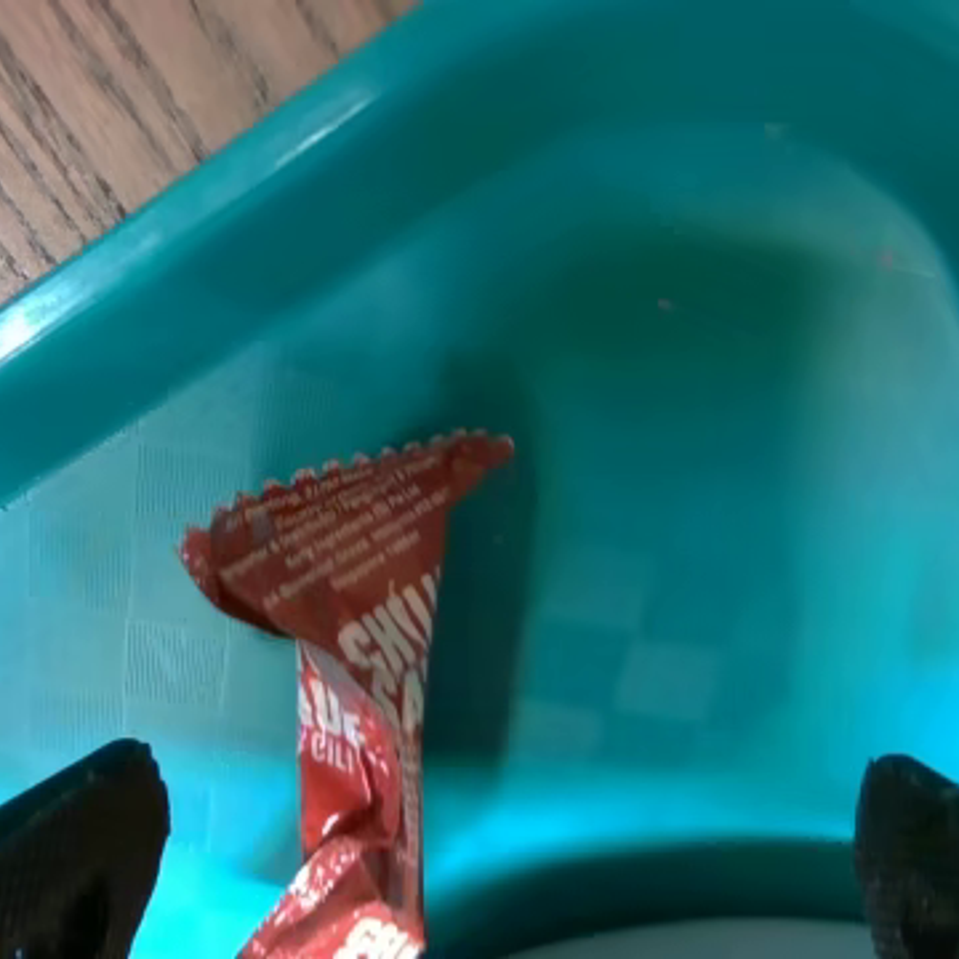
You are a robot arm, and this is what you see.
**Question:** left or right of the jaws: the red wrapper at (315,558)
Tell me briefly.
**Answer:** From the hand's current position, the red wrapper at (315,558) is to the left.

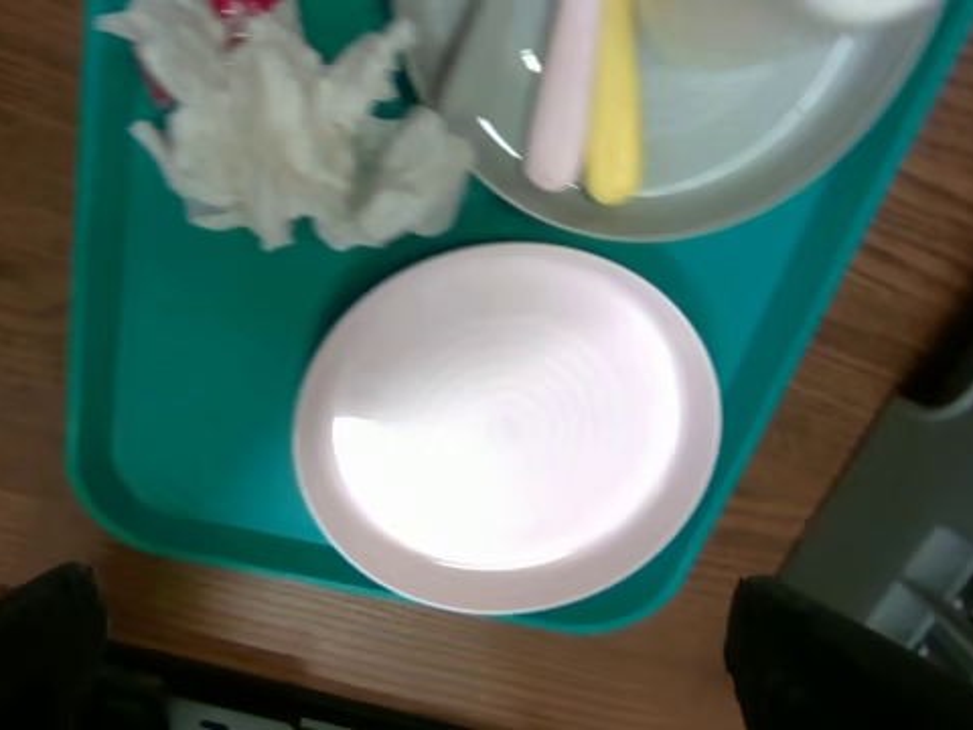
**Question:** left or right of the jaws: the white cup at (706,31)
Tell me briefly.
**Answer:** From the hand's current position, the white cup at (706,31) is to the right.

